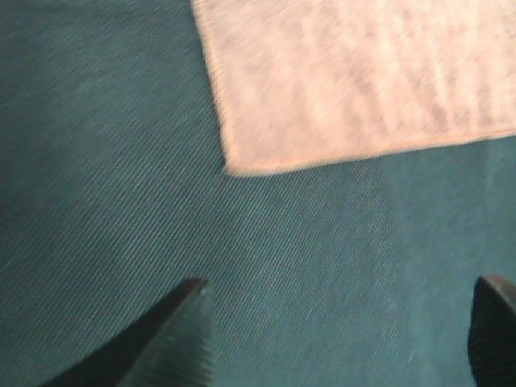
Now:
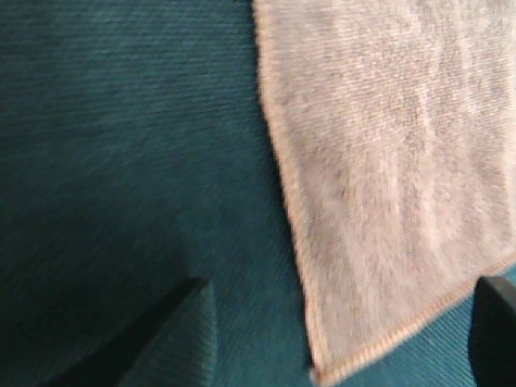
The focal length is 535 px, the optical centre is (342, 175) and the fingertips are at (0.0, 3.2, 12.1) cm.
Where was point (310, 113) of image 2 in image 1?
[224, 18]
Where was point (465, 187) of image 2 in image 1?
[345, 91]
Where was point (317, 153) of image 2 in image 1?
[229, 42]
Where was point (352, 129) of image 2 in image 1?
[253, 33]
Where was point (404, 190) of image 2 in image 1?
[293, 79]
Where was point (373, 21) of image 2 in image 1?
out of view
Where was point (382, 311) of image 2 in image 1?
[278, 147]
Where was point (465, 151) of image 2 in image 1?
[344, 67]
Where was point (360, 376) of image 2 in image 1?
[260, 179]
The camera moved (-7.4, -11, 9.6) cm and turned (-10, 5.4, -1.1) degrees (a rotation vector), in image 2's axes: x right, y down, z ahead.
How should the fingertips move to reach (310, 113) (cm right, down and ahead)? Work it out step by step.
Same point in image 1: (224, 18)
Lens distortion: small
Corrected for the turn = (224, 18) rotated by (10, -5.4, 1.1) degrees = (163, -99)
Disparity in y = -99 − 113 = -212 px
Pixels from centre = -99 − 175 = -274 px
Depth = (focal length × move down − pixels from centre × move ahead) / disparity = (535 × (-11) − (-274) × 9.6) / (-212) = (-5885 − (-2630.4)) / (-212) = -3254.6 / (-212) = 15.4 cm
Right of the camera = (x − centre x) × depth / focal length = (310 − 342) × 15.4 / 535 = -0.9 cm
Down from the camera = (y − centre y) × depth / focal length = (113 − 175) × 15.4 / 535 = -1.8 cm
From the fingertips = (right, down, depth) − fingertips = (-0.9, -1.8, 15.4) − (0.0, 3.2, 12.1) = (-0.9, -5.0, 3.3) cm
If I closed now, would that point be between the fingertips? no
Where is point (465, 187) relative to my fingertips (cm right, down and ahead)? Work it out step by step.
Same point in image 1: (345, 91)
Lens distortion: small
Corrected for the turn = (345, 91) rotated by (10, -5.4, 1.1) degrees = (296, -9)
Disparity in y = -9 − 187 = -196 px
Pixels from centre = -9 − 175 = -184 px
Depth = (focal length × move down − pixels from centre × move ahead) / disparity = (535 × (-11) − (-184) × 9.6) / (-196) = (-5885 − (-1766.4)) / (-196) = -4118.6 / (-196) = 21.0 cm
Right of the camera = (x − centre x) × depth / focal length = (465 − 342) × 21.0 / 535 = 4.8 cm
Down from the camera = (y − centre y) × depth / focal length = (187 − 175) × 21.0 / 535 = 0.5 cm
From the fingertips = (right, down, depth) − fingertips = (4.8, 0.5, 21.0) − (0.0, 3.2, 12.1) = (4.8, -2.7, 8.9) cm
If I closed now, would that point be between the fingertips? no
